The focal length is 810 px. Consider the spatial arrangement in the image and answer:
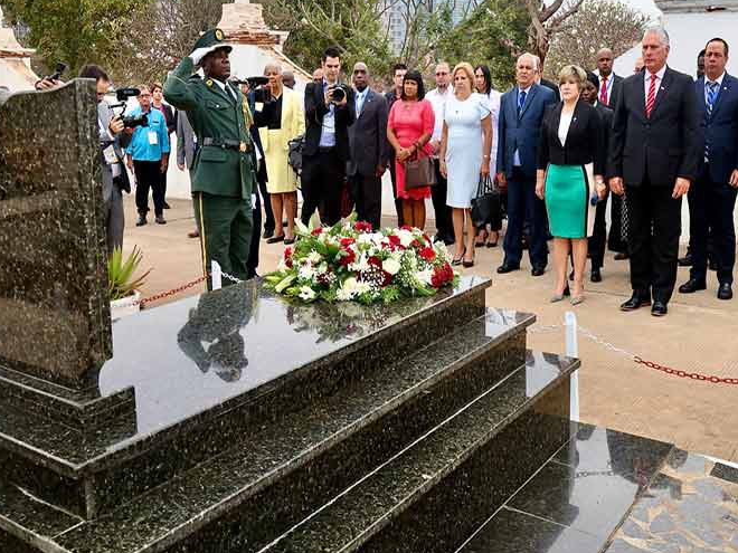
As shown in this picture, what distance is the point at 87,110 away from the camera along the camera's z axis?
2.53 m

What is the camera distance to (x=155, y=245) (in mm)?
9583

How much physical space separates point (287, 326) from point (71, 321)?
1.14 metres

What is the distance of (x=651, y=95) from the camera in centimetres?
598

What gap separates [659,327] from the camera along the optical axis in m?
5.87

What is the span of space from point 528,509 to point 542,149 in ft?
12.4

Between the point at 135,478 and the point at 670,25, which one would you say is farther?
the point at 670,25

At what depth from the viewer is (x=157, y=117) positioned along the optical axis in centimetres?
1058

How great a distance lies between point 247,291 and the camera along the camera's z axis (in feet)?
14.4

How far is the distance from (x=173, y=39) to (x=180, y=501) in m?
30.1

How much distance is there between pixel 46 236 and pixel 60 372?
1.45 ft

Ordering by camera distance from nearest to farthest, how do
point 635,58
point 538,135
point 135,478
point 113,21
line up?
point 135,478 < point 538,135 < point 635,58 < point 113,21

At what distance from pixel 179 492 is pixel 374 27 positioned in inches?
851

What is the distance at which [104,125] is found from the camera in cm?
759

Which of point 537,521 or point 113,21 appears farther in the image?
point 113,21

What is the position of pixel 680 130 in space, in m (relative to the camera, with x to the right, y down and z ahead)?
(2.36, -1.11, 5.95)

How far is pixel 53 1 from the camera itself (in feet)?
104

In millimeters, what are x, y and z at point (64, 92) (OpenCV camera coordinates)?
(-915, -559, 2505)

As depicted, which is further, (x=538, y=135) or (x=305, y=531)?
(x=538, y=135)

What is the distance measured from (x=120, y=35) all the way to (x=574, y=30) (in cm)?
1700

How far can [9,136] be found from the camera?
8.94 feet

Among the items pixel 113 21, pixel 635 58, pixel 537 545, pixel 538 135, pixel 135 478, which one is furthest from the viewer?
pixel 113 21

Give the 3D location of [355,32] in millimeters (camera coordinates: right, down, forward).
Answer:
(-377, -6541, 21564)
